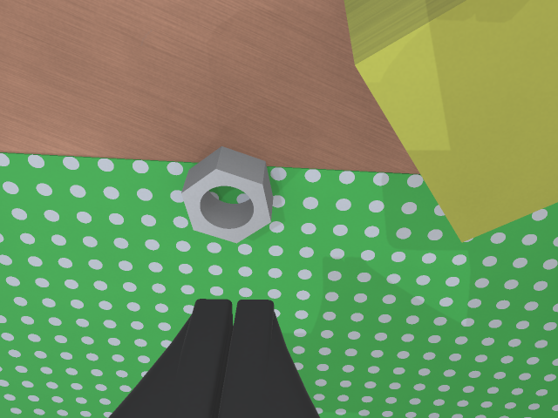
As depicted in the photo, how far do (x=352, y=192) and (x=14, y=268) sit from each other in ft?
0.434

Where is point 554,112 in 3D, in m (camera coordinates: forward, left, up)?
(0.113, -0.058, 0.020)

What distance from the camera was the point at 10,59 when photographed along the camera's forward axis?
16.0 centimetres

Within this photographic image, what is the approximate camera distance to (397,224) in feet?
0.621

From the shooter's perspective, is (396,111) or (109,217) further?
(109,217)

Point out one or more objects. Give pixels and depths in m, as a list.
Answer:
- block [506,98]: 0.111 m
- nut [220,212]: 0.182 m

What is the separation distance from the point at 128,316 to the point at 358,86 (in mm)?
134

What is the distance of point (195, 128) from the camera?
17.0 centimetres

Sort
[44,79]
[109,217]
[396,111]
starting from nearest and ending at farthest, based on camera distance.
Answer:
[396,111] < [44,79] < [109,217]

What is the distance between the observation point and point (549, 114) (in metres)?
0.113

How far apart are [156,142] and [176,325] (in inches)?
3.44

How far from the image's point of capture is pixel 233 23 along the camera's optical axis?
0.150 m

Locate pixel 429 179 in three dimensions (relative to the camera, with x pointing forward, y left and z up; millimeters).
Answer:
(124, -35, 7)

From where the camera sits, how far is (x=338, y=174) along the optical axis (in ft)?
0.583

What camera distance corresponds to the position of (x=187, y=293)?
21.5cm

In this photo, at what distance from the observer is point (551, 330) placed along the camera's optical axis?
8.64 inches

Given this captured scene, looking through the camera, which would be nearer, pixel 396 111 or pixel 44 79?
pixel 396 111
